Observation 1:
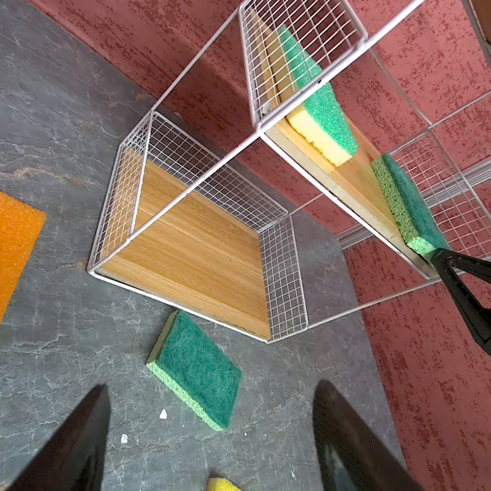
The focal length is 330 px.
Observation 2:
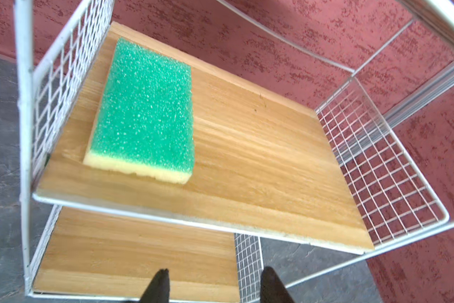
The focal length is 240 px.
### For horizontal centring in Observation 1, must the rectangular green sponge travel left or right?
left

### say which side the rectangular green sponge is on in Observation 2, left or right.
left

